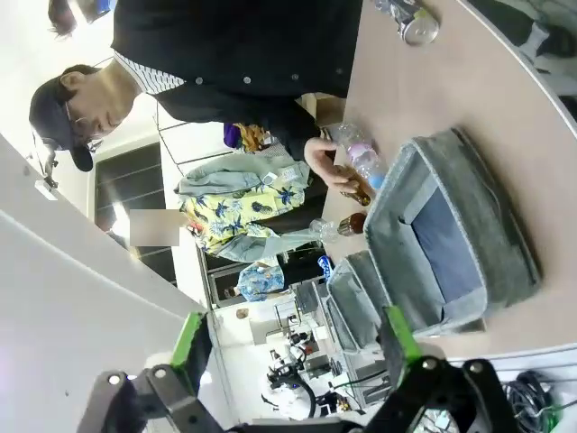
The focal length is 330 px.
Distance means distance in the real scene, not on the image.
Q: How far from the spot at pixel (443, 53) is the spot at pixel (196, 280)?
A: 577.9 cm
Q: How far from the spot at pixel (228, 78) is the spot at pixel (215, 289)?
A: 563.5 cm
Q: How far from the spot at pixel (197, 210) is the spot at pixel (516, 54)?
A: 127.7 cm
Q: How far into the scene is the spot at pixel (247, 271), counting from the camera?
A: 462.3 cm
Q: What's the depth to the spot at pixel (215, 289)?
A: 590.3 cm
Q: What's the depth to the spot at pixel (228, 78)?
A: 63.0 cm
